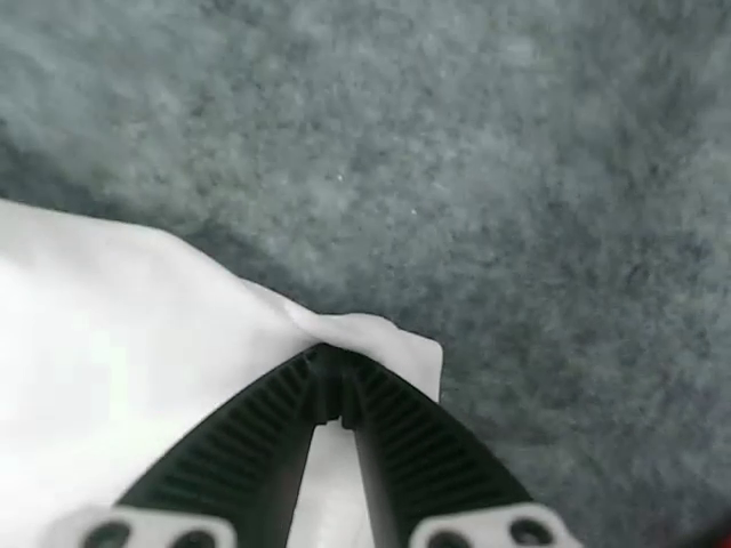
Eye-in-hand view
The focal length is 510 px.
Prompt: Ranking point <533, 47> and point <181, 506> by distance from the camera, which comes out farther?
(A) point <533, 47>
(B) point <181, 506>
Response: (A)

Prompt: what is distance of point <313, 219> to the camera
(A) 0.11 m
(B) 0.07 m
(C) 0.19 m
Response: (A)

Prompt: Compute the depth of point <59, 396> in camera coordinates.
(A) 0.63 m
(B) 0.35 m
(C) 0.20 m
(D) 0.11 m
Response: (D)

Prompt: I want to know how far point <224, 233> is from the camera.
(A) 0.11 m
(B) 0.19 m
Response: (A)

